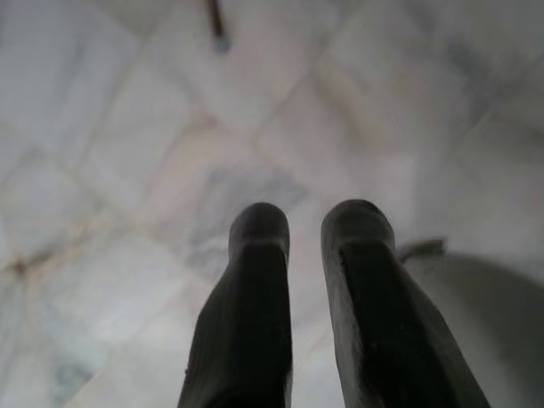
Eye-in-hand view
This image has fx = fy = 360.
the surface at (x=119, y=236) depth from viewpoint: 0.662 meters
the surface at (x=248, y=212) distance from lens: 0.097 meters
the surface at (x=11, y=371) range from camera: 0.712 meters
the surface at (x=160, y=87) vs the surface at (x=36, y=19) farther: The surface at (x=36, y=19)
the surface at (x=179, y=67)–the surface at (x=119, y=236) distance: 0.319 meters
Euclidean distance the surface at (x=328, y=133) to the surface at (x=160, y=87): 0.303 meters
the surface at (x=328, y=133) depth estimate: 0.590 meters
